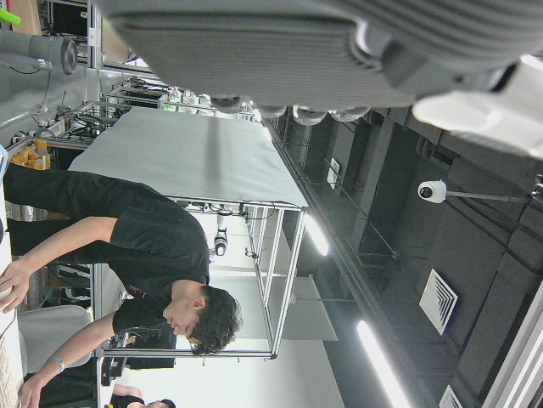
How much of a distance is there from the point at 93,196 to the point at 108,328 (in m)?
0.46

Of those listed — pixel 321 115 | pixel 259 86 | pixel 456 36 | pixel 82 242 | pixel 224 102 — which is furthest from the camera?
pixel 82 242

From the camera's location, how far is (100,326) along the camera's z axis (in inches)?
52.98

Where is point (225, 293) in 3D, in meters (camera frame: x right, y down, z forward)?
(-0.156, 0.299, 1.285)

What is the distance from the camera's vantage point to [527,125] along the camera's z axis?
0.10 metres

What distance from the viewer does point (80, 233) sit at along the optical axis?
44.90 inches

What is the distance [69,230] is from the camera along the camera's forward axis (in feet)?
3.71

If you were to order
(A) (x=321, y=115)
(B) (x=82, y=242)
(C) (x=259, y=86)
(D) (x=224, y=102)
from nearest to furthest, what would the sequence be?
(C) (x=259, y=86)
(D) (x=224, y=102)
(A) (x=321, y=115)
(B) (x=82, y=242)

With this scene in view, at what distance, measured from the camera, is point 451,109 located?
9.6 cm

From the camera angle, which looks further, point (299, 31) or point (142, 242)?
point (142, 242)

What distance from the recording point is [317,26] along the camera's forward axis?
78mm

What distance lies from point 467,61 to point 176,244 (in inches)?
49.44

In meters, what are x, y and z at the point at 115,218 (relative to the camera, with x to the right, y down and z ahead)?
(-0.493, 0.049, 1.232)

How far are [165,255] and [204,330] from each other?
0.27 meters

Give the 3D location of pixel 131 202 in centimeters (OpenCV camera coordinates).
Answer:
(-46.8, 0.1, 130.2)

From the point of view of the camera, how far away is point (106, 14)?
0.272 feet

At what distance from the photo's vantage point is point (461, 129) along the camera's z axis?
0.10m

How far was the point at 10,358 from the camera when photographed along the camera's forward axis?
3.507 feet

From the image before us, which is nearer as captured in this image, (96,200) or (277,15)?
(277,15)

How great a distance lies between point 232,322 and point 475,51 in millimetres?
1247

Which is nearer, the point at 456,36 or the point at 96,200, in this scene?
the point at 456,36

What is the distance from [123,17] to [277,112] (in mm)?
75
